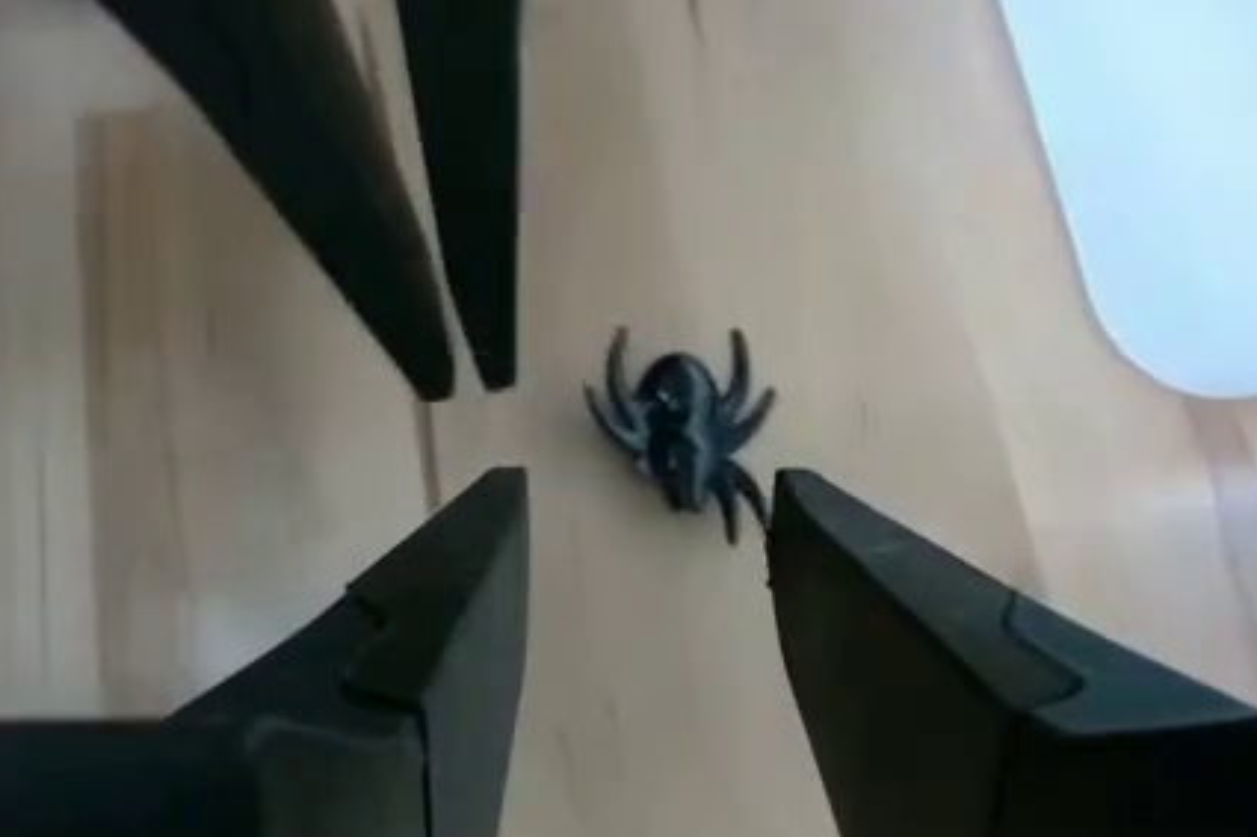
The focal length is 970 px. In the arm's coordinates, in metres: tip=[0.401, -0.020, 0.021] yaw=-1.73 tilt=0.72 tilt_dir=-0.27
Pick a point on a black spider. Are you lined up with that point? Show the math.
Black spider: pixel (681, 424)
Where the gripper would land if it went straight down: (631, 561)
Gap right in the image ~ 0.006 m
Gap up in the image ~ 0.018 m
Image right, in the arm's axes = (cos(yaw), sin(yaw)) = (cos(-1.73), sin(-1.73)) = (-0.159, -0.987)
Image up, in the arm's axes = (-sin(yaw), cos(yaw)) = (0.987, -0.159)
Move = gap right * image right + gap up * image up = 0.006 * (-0.159, -0.987) + 0.018 * (0.987, -0.159) = (0.017, -0.009) m
New position = tip + move = (0.401, -0.020) + (0.017, -0.009) = (0.418, -0.029) m
Length of the move = sqrt(0.017**2 + (-0.009)**2) = 0.019 m
Lined up (within 0.02 m)? 0.019 < 0.02, so yes
